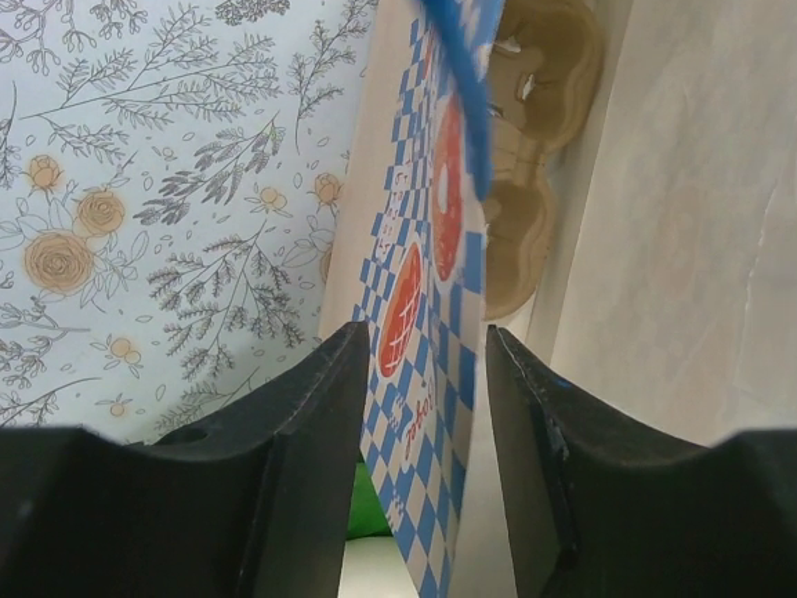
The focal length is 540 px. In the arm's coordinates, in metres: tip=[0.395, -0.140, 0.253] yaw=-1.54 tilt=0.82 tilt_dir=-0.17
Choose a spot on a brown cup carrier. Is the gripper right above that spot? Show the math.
Brown cup carrier: at (544, 66)
Going straight down, the gripper lands at: (408, 318)
Gap right in the image ≈ 0.114 m
Gap up in the image ≈ 0.133 m
Image right, in the arm's axes = (cos(yaw), sin(yaw)) = (cos(-1.54), sin(-1.54)) = (0.031, -1.000)
Image up, in the arm's axes = (-sin(yaw), cos(yaw)) = (1.000, 0.031)
Move = gap right × image right + gap up × image up = 0.114 × (0.031, -1.000) + 0.133 × (1.000, 0.031) = (0.137, -0.110) m
New position = tip + move = (0.395, -0.140) + (0.137, -0.110) = (0.532, -0.250) m
Length of the move = √(0.137² + (-0.110)²) = 0.176 m
Lined up (within 0.02 m)? 0.176 ≥ 0.02, so no
